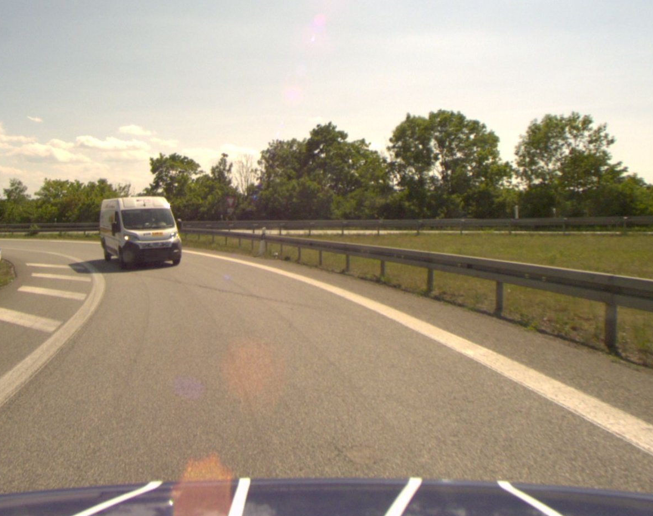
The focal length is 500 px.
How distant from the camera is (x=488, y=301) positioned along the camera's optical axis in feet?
30.9

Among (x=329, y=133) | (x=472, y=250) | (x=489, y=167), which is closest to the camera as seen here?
(x=472, y=250)

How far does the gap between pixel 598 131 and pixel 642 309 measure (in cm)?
3319

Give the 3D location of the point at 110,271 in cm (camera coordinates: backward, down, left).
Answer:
(-1639, 50, 746)

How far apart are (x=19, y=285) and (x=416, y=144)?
35.9 meters

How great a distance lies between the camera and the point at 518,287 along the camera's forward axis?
7248 mm

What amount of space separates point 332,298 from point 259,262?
25.5ft

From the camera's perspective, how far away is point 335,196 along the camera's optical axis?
42.8 metres

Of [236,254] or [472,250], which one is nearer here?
[472,250]

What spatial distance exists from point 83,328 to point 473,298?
693cm

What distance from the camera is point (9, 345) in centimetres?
678

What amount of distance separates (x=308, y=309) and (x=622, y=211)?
94.9 feet

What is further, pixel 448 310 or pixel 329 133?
pixel 329 133

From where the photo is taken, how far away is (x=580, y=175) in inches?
1314

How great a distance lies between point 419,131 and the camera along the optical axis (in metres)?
42.8

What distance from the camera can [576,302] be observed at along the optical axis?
6.24 m

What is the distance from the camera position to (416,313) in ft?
27.1

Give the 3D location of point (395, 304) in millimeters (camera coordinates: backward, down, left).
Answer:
(-9103, 782, -1106)

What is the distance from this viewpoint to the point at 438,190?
124ft

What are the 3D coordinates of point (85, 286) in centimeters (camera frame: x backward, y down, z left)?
(-1290, 80, 659)

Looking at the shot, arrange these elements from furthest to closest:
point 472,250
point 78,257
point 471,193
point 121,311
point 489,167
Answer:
point 489,167 > point 471,193 > point 78,257 > point 472,250 > point 121,311

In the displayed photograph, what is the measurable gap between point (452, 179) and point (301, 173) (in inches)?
609

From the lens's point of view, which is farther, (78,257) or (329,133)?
(329,133)
